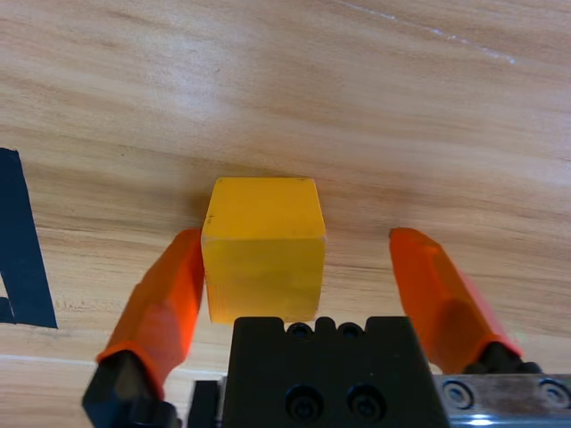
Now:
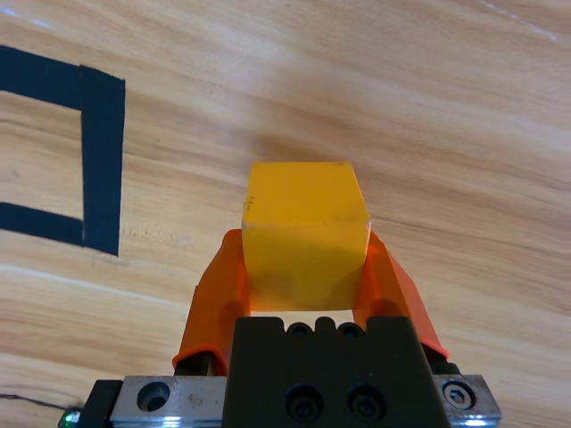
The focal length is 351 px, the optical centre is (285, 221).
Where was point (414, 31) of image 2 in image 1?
[349, 67]
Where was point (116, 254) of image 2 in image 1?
[55, 327]
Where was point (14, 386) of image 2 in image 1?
out of view
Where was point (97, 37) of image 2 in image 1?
out of view
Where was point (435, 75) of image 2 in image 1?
[381, 113]
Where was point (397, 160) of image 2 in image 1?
[350, 206]
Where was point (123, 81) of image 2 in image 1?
[15, 152]
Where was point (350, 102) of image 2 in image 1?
[286, 150]
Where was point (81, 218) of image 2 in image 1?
[5, 295]
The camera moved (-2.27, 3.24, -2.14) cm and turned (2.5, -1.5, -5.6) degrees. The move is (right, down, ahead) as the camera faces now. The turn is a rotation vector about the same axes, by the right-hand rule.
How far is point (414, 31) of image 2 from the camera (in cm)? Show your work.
Match in image 1: (349, 67)
Lens distortion: small
Without the rotation = (349, 67) rotated by (-2.5, 1.5, 5.6) degrees = (371, 91)
Parallax in y = 91 - 31 = 60 px
Pixels from centre = 91 - 221 = -130 px
Depth = (focal length * move down - pixels from centre * move ahead) / parallax = (351 * 3.24 - (-130) * (-2.14)) / 60 = (1137.24 - 278.2) / 60 = 859.04 / 60 = 14.3 cm
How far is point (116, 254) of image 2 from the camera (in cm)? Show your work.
Match in image 1: (55, 327)
Lens distortion: small
Without the rotation = (55, 327) rotated by (-2.5, 1.5, 5.6) degrees = (55, 319)
Parallax in y = 319 - 254 = 65 px
Pixels from centre = 319 - 221 = 98 px
Depth = (focal length * move down - pixels from centre * move ahead) / parallax = (351 * 3.24 - 98 * (-2.14)) / 65 = (1137.24 - (-209.72)) / 65 = 1346.96 / 65 = 20.7 cm
